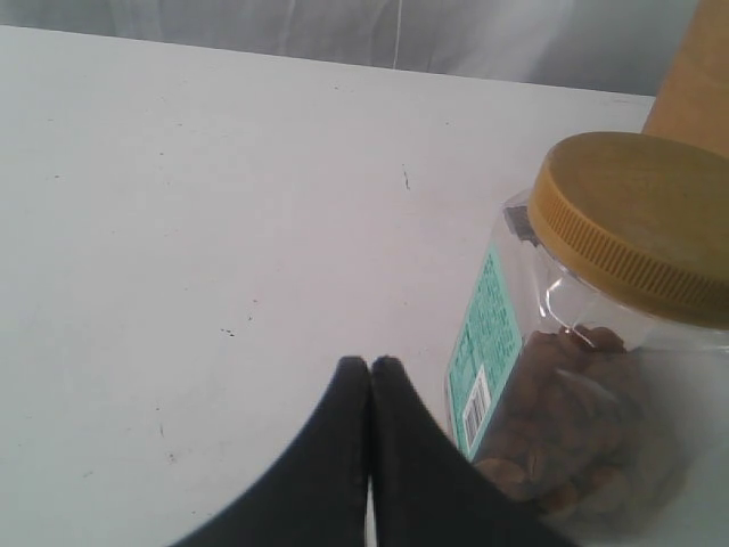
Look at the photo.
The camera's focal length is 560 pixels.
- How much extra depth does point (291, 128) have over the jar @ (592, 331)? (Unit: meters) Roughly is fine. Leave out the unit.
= 0.36
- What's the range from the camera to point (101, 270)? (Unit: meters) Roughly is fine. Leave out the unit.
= 0.35
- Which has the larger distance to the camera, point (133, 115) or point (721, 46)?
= point (133, 115)
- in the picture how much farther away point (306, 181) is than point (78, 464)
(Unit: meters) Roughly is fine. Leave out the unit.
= 0.21
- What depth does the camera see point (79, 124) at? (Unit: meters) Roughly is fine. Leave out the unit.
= 0.49
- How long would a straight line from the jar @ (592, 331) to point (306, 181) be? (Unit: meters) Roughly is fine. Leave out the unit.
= 0.32
